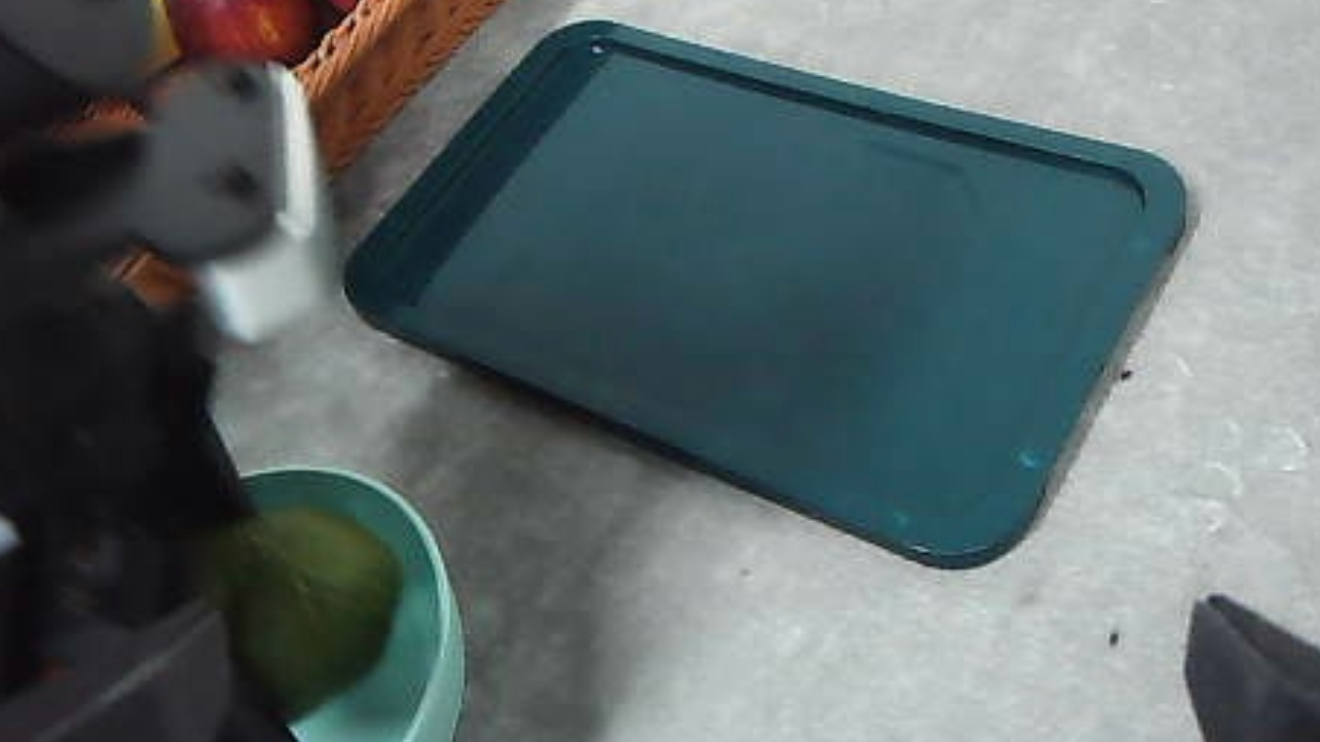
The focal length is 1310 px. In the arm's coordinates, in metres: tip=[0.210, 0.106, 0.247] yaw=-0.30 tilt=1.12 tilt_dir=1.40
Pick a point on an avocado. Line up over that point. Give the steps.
Avocado: at (296, 603)
Going straight down, the gripper lands: below the picture
Offset right in the picture ≈ -0.146 m
Offset up in the picture ≈ 0.109 m
Picture right, in the arm's axes = (cos(yaw), sin(yaw)) = (cos(-0.30), sin(-0.30)) = (0.955, -0.296)
Picture up, in the arm's axes = (-sin(yaw), cos(yaw)) = (0.296, 0.955)
Move = offset right × picture right + offset up × picture up = -0.146 × (0.955, -0.296) + 0.109 × (0.296, 0.955) = (-0.107, 0.147) m
Target = tip + move = (0.210, 0.106) + (-0.107, 0.147) = (0.103, 0.253) m
Distance to move = √((-0.107)² + 0.147²) = 0.182 m
Lined up before moving (within 0.02 m)? 0.182 ≥ 0.02, so no
